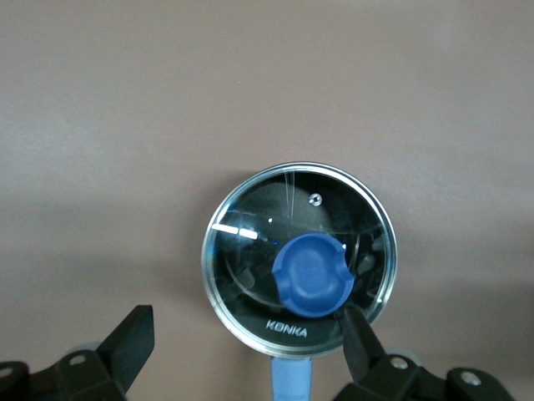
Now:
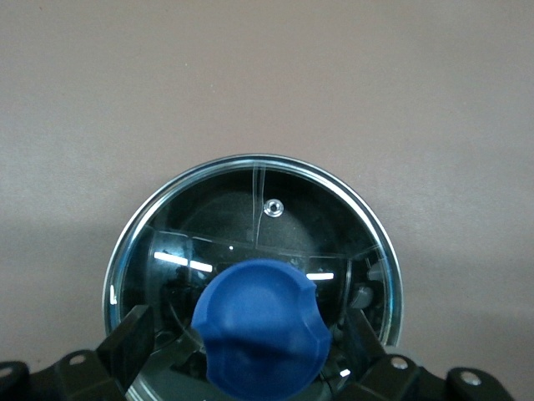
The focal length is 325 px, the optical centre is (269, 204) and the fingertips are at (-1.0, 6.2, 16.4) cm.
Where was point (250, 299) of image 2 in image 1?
[305, 257]
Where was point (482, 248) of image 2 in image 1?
[458, 228]
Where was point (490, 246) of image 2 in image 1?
[464, 226]
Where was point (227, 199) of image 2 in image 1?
[269, 187]
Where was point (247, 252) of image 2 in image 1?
[285, 227]
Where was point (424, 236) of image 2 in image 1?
[415, 218]
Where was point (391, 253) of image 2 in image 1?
[391, 231]
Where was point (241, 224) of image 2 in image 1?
[279, 206]
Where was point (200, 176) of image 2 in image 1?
[262, 178]
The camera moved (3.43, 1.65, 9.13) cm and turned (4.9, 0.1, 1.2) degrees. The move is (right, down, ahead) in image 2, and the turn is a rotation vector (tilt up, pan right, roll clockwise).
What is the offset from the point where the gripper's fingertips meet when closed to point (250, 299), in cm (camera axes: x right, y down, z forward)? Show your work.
In image 1: (305, 257)
Lens distortion: small
Corrected for the turn = (305, 257) rotated by (-4.9, -0.1, -1.2) degrees = (306, 285)
Disparity in x = 306 - 250 = 56 px
Pixels from centre = 306 - 269 = 37 px
Depth = (focal length * move right - pixels from centre * move ahead) / disparity = (325 * 3.43 - 37 * 9.13) / 56 = (1114.75 - 337.81) / 56 = 776.94 / 56 = 13.9 cm
Right of the camera = (x - centre x) * depth / focal length = (250 - 269) * 13.9 / 325 = -0.8 cm
Down from the camera = (y - centre y) * depth / focal length = (299 - 204) * 13.9 / 325 = 4.1 cm
From the fingertips = (right, down, depth) - fingertips = (-0.8, 4.1, 13.9) - (-1.0, 6.2, 16.4) = (0.2, -2.1, -2.5) cm
Would the fingertips close on that exact spot? no
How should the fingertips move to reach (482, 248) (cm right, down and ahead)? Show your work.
In image 1: (458, 228)
Lens distortion: small
Corrected for the turn = (458, 228) rotated by (-4.9, -0.1, -1.2) degrees = (460, 252)
Disparity in x = 460 - 482 = -22 px
Pixels from centre = 460 - 269 = 191 px
Depth = (focal length * move right - pixels from centre * move ahead) / disparity = (325 * 3.43 - 191 * 9.13) / (-22) = (1114.75 - 1743.83) / (-22) = -629.08 / (-22) = 28.6 cm
Right of the camera ~ 19.0 cm
Down from the camera ~ 4.0 cm
From the fingertips = (right, down, depth) - fingertips = (19.0, 4.0, 28.6) - (-1.0, 6.2, 16.4) = (20.0, -2.2, 12.2) cm
Would the fingertips close on that exact spot? no
